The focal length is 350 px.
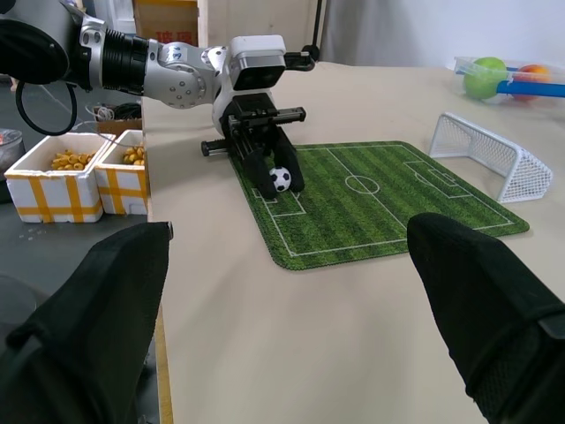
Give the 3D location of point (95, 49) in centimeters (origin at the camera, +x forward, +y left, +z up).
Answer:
(32.9, 17.4, 15.5)

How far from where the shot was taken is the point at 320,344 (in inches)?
7.23

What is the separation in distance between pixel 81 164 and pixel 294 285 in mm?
1574

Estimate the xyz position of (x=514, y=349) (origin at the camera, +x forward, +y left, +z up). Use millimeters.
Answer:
(61, -42, -25)

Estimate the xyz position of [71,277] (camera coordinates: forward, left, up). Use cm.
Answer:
(6.7, 4.0, -1.3)

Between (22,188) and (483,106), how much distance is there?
1547mm

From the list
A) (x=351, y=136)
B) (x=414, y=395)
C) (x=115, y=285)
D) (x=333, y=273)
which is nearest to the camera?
(x=115, y=285)

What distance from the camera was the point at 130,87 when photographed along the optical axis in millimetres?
365

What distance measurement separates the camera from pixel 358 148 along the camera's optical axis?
0.41 m

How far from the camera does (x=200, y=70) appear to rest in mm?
366

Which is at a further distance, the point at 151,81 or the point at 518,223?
the point at 151,81

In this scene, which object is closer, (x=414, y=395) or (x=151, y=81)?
(x=414, y=395)

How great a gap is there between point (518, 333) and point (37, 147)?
5.874 feet

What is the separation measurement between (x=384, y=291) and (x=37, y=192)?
1523mm

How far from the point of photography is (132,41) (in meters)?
0.35

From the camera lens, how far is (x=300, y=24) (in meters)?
1.23

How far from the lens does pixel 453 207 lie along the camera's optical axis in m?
0.31

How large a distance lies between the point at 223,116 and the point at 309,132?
13.5cm

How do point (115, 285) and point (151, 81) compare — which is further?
point (151, 81)

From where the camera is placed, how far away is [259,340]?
183mm

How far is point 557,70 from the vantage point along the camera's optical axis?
65.9 centimetres

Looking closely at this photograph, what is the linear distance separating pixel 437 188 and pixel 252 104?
0.20 meters

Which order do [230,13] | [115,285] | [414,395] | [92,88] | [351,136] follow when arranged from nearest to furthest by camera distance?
1. [115,285]
2. [414,395]
3. [92,88]
4. [351,136]
5. [230,13]
